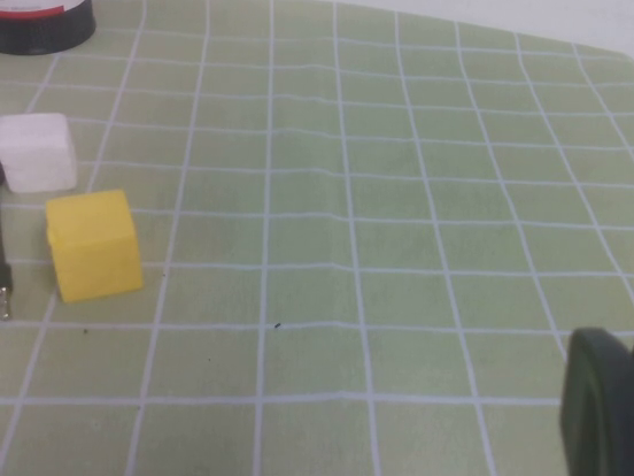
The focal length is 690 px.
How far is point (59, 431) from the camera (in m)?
0.277
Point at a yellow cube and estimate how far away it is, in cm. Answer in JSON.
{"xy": [90, 230], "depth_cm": 31.3}
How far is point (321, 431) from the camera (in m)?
0.292
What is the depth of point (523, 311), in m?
0.361
